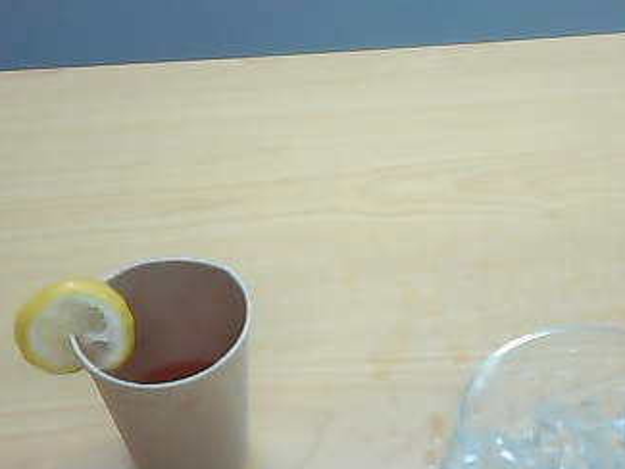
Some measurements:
camera-to-point at <287, 81> minus camera-to-point at <170, 360>? -> 27.8 cm.
At which pixel can you see the paper cup, and how far away, in cm? -> <183, 383>, 33.7 cm
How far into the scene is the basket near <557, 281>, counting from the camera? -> I don't see the basket anywhere in the frame.
